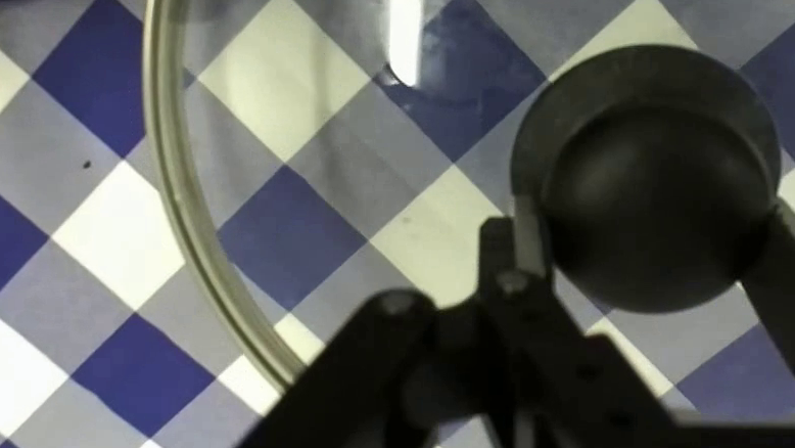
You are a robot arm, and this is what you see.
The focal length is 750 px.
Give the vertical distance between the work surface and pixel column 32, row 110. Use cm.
0.0 cm.
